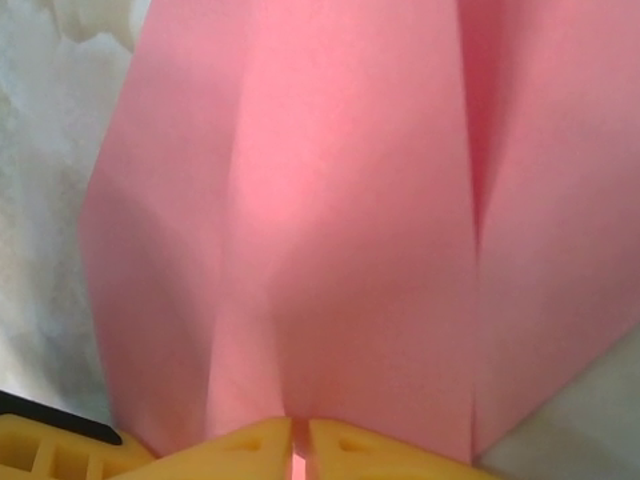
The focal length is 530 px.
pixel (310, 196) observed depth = 85 mm.
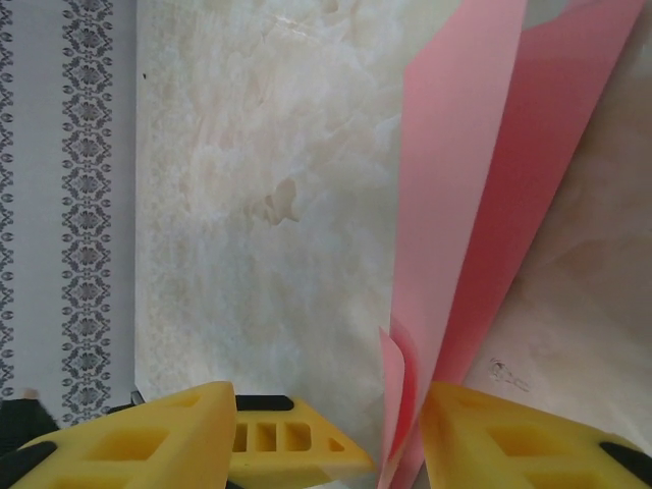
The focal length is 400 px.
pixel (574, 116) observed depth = 105 mm.
